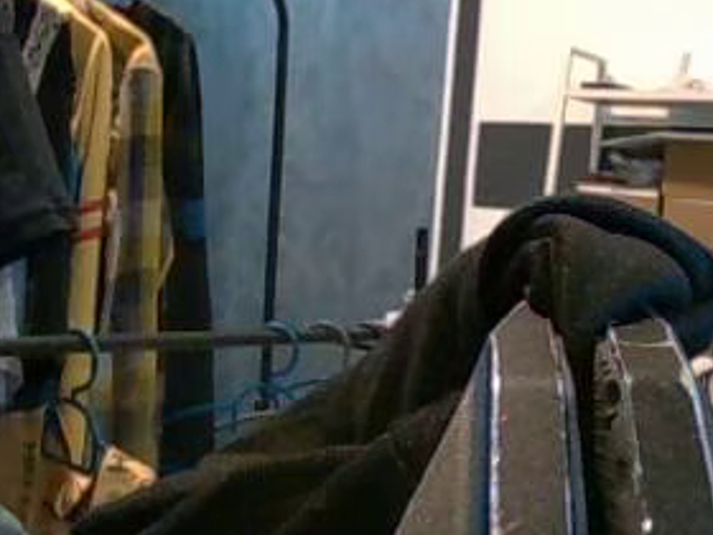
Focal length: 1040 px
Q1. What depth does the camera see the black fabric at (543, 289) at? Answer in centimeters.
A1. 10.0 centimeters

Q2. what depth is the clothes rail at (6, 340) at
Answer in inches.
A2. 35.4 inches

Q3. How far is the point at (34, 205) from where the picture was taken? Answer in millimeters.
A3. 953 millimeters

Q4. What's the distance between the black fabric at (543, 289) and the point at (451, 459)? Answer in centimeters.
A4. 2.9 centimeters

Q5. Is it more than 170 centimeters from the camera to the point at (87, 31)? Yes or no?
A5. no

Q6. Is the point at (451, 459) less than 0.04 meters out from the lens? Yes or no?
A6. no

